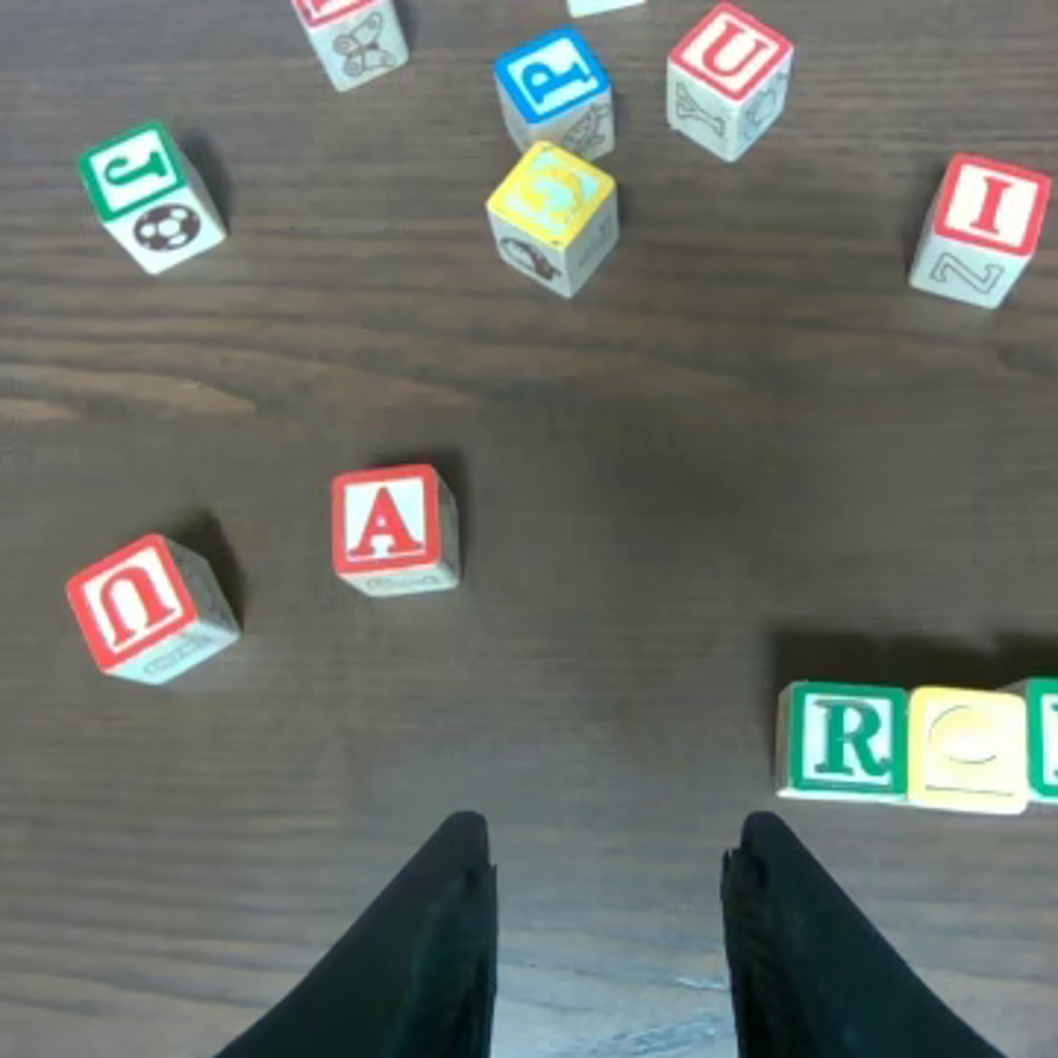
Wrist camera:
Horizontal move in the image needed to bring the yellow-topped cube @ [553, 201] to the yellow-faced wooden cube @ [965, 721]: right.
The answer for where the yellow-faced wooden cube @ [965, 721] is vertically in the image relative to the yellow-topped cube @ [553, 201] is down.
